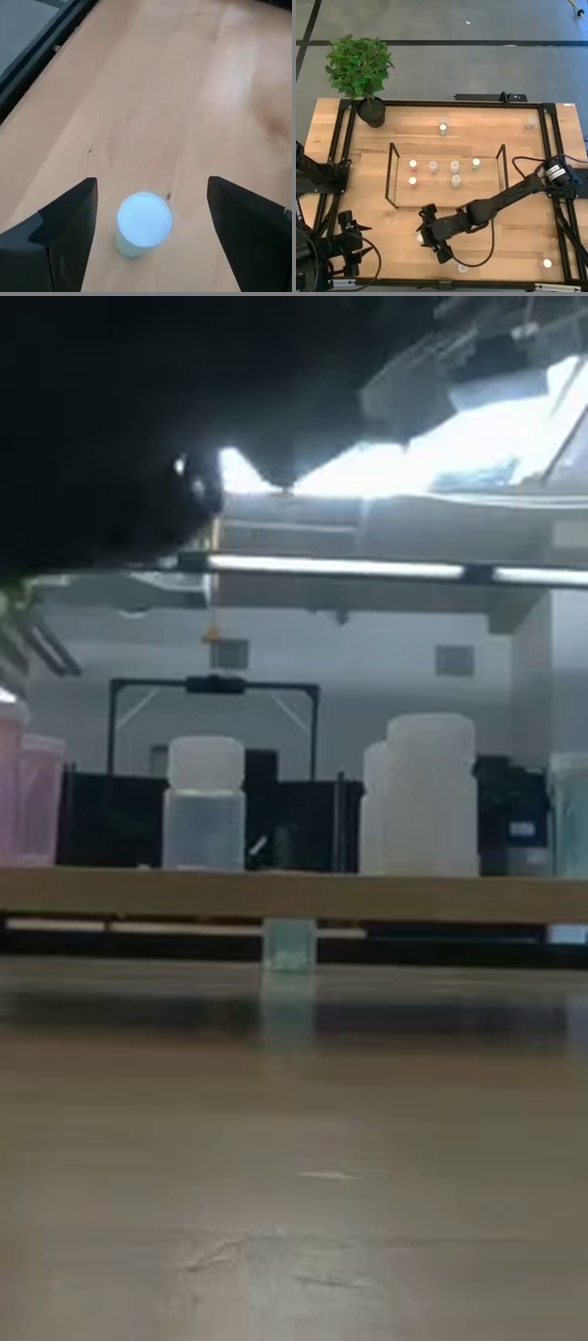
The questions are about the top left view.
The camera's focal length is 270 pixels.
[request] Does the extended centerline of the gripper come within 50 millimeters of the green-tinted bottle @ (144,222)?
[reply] Yes.
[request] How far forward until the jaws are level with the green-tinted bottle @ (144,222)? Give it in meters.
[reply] Approx. 0.008 meters.
